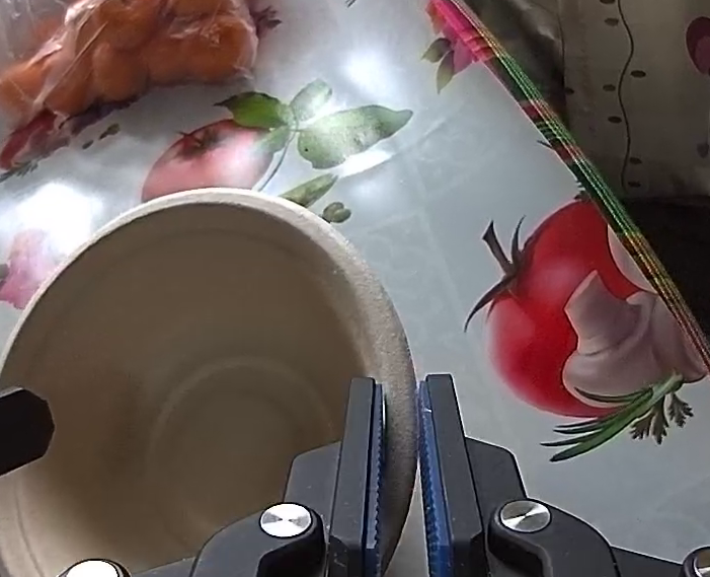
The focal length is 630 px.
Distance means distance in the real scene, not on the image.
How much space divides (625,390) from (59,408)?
0.17m

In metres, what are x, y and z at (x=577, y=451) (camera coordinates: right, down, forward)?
(0.060, 0.046, 0.159)

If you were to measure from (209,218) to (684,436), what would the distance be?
14.3cm

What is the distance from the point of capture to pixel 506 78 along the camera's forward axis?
21.8cm

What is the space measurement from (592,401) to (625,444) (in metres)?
0.02

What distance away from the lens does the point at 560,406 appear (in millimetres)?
168

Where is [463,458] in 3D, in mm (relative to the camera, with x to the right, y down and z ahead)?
(17, 28, 97)

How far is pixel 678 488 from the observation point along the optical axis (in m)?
0.14

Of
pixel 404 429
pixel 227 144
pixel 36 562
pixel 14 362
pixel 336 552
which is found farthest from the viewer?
pixel 227 144

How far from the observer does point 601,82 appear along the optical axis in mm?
367

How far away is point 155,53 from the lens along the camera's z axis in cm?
31.7

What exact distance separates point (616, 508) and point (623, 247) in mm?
74

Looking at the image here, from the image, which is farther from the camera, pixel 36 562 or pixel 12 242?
pixel 12 242

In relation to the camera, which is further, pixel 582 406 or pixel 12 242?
pixel 12 242

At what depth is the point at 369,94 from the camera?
271mm

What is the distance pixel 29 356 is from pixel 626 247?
0.18m

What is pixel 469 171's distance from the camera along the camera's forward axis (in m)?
0.22

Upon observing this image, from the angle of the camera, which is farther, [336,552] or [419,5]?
[419,5]

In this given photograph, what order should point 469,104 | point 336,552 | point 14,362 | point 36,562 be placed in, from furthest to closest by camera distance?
point 469,104, point 14,362, point 36,562, point 336,552

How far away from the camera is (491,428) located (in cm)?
17.2

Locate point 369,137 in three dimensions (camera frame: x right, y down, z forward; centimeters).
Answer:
(0.6, -6.3, 25.6)

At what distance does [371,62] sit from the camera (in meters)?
0.28

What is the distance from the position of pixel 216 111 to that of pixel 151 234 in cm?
15.2
